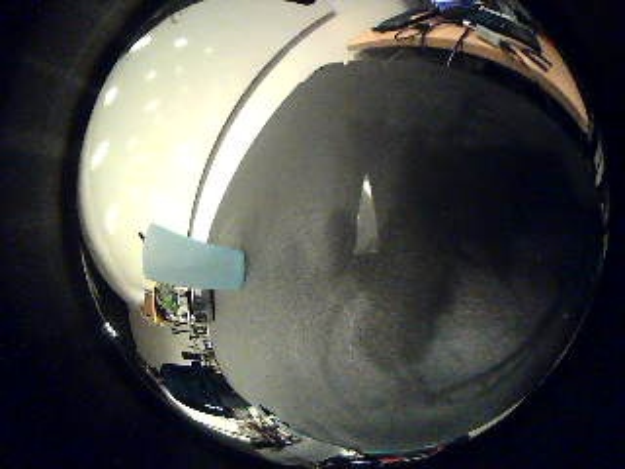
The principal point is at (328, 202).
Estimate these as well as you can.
**Along the viewing direction, how far away is the spot at pixel (x=286, y=260)?
[A] 100 mm
[B] 156 mm**
B

**Distance, the spot at pixel (x=372, y=231) to the spot at pixel (x=395, y=88)?
[A] 165 mm
[B] 337 mm
[C] 81 mm
[D] 40 mm**
A

**I'm wondering how far the spot at pixel (x=241, y=217) is from the spot at pixel (x=264, y=253).
[A] 177 mm
[B] 377 mm**
A

**How far does the spot at pixel (x=241, y=217) lie from the point of view of this shot?
[A] 308 mm
[B] 612 mm
[C] 155 mm**
A

**The spot at pixel (x=372, y=231) vs the spot at pixel (x=413, y=270), which is nearer the lens?
[A] the spot at pixel (x=372, y=231)
[B] the spot at pixel (x=413, y=270)**
B

**Pick the nearer of the spot at pixel (x=264, y=253) and the spot at pixel (x=395, y=88).
[A] the spot at pixel (x=264, y=253)
[B] the spot at pixel (x=395, y=88)**
B

**Give the depth of the spot at pixel (x=364, y=98) relative to the camera.
[A] 171 mm
[B] 245 mm
[C] 351 mm
[D] 119 mm**
A

